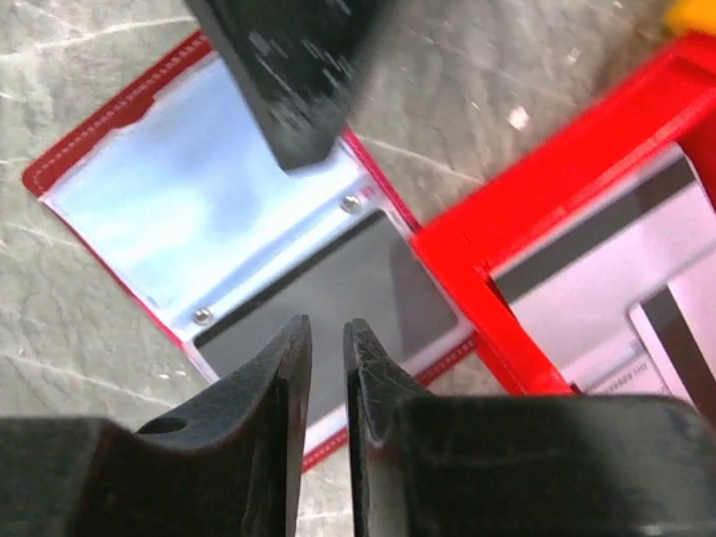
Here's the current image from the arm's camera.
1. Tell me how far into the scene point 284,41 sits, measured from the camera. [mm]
Depth: 101 mm.
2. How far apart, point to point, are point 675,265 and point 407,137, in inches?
About 4.6 in apart.
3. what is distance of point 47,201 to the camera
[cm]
About 17.9 cm from the camera.
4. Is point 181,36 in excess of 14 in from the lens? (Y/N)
N
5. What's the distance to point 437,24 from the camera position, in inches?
Its depth is about 7.5 in.
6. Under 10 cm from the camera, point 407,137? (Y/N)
N
